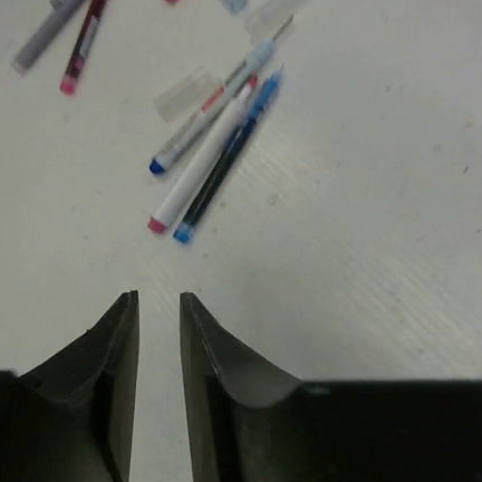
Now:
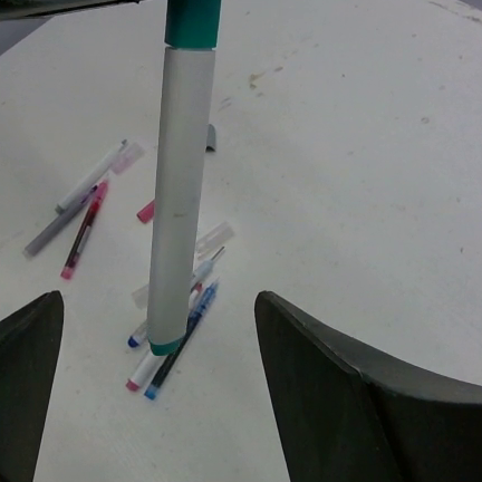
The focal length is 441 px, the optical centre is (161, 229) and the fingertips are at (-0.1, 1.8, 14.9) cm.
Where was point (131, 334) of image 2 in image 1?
[153, 155]
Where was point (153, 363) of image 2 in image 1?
[185, 193]
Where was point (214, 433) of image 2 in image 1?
[275, 287]
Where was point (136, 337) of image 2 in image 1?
[161, 159]
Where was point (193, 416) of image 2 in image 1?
[244, 265]
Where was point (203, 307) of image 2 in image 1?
[260, 109]
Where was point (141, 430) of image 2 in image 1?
[170, 284]
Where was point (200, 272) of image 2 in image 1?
[255, 59]
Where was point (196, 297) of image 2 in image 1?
[249, 96]
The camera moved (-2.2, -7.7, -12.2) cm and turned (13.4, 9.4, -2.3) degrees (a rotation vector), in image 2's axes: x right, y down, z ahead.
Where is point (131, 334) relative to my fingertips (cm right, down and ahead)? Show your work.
Match in image 1: (153, 155)
Lens distortion: small
Corrected for the turn = (153, 155) rotated by (-13.4, -9.4, 2.3) degrees = (81, 257)
Parallax in y = 257 - 334 = -77 px
Pixels from centre = 257 - 229 = 28 px
Depth = (focal length × move down - pixels from centre × move ahead) / parallax = (441 × (-7.7) - 28 × (-12.2)) / (-77) = (-3395.7 - (-341.6)) / (-77) = -3054.1 / (-77) = 39.7 cm
Right of the camera = (x - centre x) × depth / focal length = (131 - 161) × 39.7 / 441 = -2.7 cm
Down from the camera = (y - centre y) × depth / focal length = (334 - 229) × 39.7 / 441 = 9.5 cm
From the fingertips = (right, down, depth) - fingertips = (-2.7, 9.5, 39.7) - (-0.1, 1.8, 14.9) = (-2.6, 7.7, 24.8) cm
Would closing now pinch that exact spot? no
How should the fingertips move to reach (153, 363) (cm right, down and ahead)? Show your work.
Match in image 1: (185, 193)
Lens distortion: small
Corrected for the turn = (185, 193) rotated by (-13.4, -9.4, 2.3) degrees = (111, 297)
Parallax in y = 297 - 363 = -66 px
Pixels from centre = 297 - 229 = 68 px
Depth = (focal length × move down - pixels from centre × move ahead) / parallax = (441 × (-7.7) - 68 × (-12.2)) / (-66) = (-3395.7 - (-829.6)) / (-66) = -2566.1 / (-66) = 38.9 cm
Right of the camera = (x - centre x) × depth / focal length = (153 - 161) × 38.9 / 441 = -0.7 cm
Down from the camera = (y - centre y) × depth / focal length = (363 - 229) × 38.9 / 441 = 11.8 cm
From the fingertips = (right, down, depth) - fingertips = (-0.7, 11.8, 38.9) - (-0.1, 1.8, 14.9) = (-0.6, 10.0, 24.0) cm
Would closing now pinch that exact spot? no
